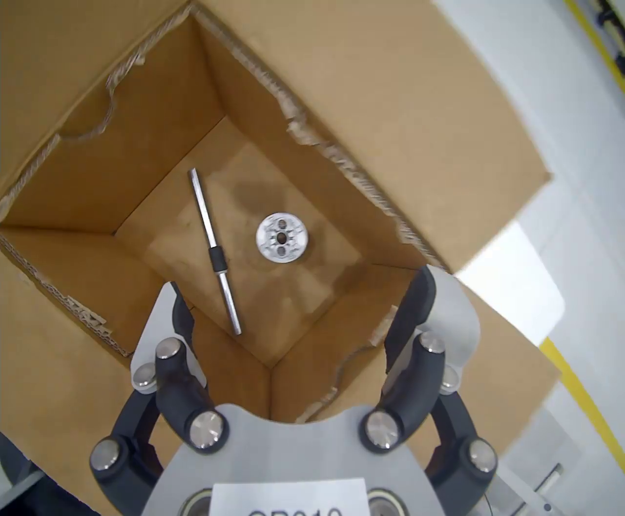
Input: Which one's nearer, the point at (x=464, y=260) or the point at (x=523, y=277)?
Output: the point at (x=464, y=260)
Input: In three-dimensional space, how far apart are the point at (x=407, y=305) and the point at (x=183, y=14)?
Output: ~9.8 inches
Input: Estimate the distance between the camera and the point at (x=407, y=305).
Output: ~3.7 inches
